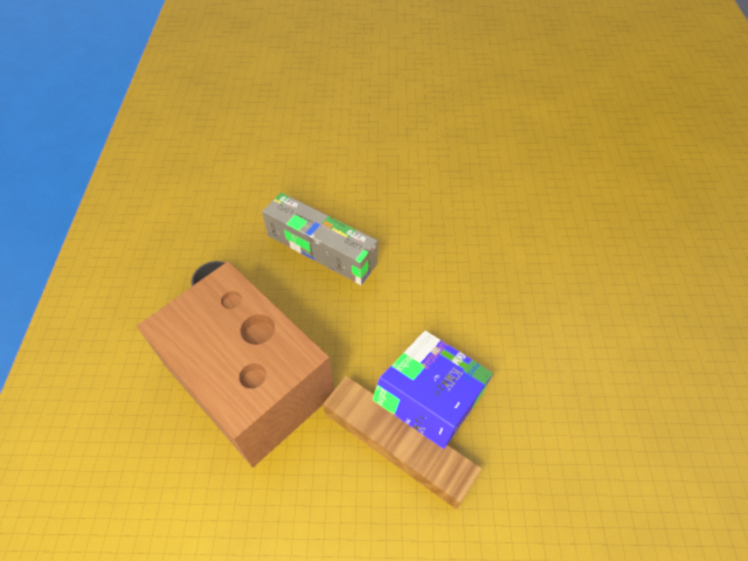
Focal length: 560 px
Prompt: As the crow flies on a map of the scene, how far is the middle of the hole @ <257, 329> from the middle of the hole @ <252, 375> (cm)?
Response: 4.1 cm.

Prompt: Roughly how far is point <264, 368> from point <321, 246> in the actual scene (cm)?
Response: 15.8 cm.

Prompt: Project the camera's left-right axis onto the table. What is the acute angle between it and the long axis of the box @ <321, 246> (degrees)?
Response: 32°.

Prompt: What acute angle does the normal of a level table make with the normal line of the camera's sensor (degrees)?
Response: 34°.

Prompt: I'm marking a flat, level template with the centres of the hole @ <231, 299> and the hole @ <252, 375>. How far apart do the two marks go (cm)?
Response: 7.3 cm.

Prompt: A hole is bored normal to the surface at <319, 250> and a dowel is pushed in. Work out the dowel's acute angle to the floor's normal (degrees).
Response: 90°.

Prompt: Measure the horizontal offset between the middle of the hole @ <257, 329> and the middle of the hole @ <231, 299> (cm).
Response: 3.7 cm.

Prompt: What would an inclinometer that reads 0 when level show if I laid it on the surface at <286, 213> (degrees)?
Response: 0°.

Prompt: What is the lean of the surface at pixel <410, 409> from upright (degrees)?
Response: 20°.

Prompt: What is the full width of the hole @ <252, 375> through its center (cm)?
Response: 2.1 cm.

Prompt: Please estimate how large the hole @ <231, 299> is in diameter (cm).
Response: 1.8 cm.

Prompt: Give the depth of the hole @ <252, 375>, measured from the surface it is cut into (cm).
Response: 1.1 cm.

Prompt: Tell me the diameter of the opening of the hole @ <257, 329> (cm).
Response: 2.8 cm.

